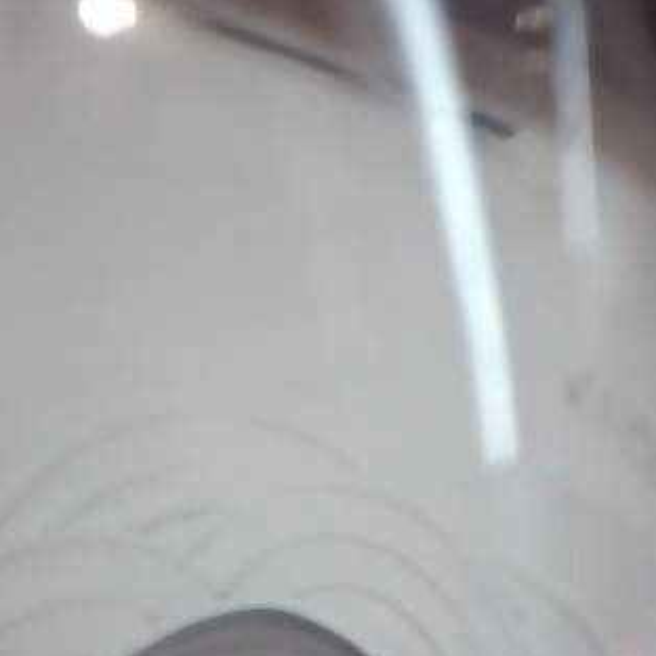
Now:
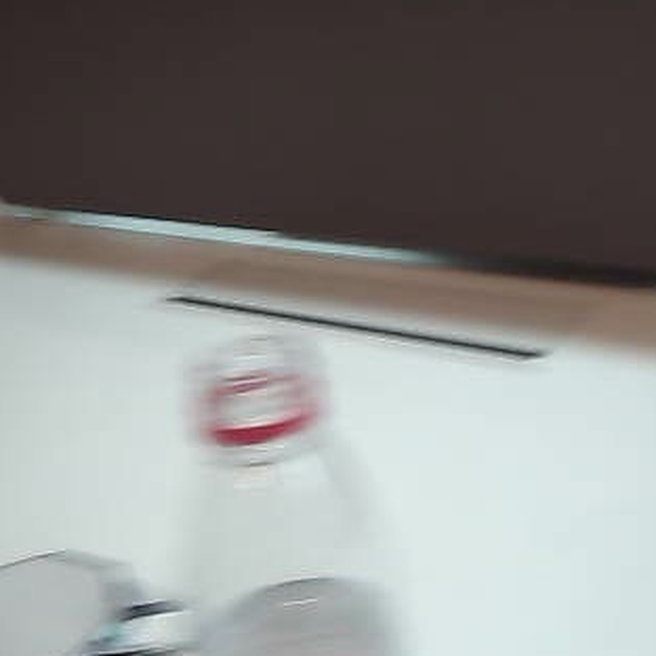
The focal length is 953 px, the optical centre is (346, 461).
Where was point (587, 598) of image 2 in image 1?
[624, 567]
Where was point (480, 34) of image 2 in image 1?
out of view
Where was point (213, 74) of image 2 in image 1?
out of view
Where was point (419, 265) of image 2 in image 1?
out of view
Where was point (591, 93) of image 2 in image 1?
out of view
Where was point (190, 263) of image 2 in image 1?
out of view
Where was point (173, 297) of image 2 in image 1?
out of view
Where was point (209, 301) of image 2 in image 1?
out of view
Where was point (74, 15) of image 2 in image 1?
out of view
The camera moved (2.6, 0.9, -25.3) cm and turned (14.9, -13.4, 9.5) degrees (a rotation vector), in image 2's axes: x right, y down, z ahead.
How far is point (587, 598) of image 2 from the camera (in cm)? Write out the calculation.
In image 1: (624, 567)
Lens distortion: small
Corrected for the turn = (624, 567) rotated by (-14.9, 13.4, -9.5) degrees = (957, 780)
Parallax in x = 957 - 587 = 370 px
Pixels from centre = 957 - 346 = 611 px
Depth = (focal length * move right - pixels from centre * move ahead) / parallax = (953 * 2.6 - 611 * (-25.3)) / 370 = (2477.8 - (-15458.3)) / 370 = 17936.1 / 370 = 48.5 cm
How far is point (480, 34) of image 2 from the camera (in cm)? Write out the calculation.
In image 1: out of view, so can't triangulate
Depth ≈ 73.3 cm
